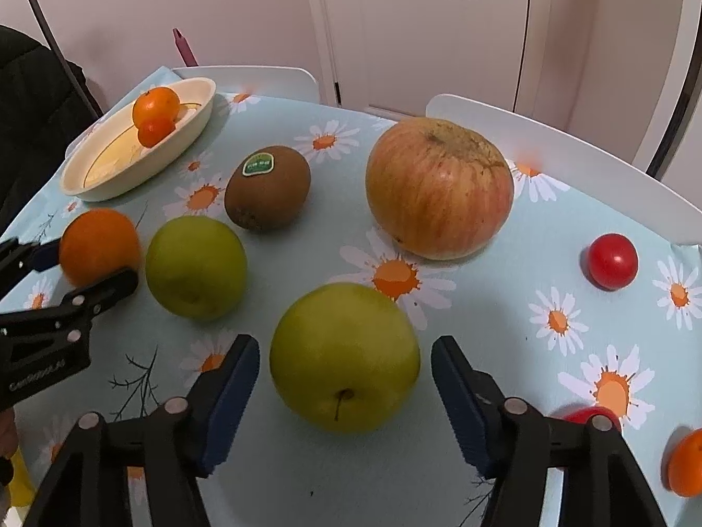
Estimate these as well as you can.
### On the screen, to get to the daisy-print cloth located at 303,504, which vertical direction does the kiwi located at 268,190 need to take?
down

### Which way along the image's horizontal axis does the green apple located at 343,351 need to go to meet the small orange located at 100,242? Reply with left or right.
left

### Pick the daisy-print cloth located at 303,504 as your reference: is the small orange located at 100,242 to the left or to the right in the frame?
left

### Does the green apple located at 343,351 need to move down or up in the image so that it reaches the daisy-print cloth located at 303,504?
down

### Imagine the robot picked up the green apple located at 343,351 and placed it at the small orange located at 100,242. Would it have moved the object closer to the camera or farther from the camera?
farther

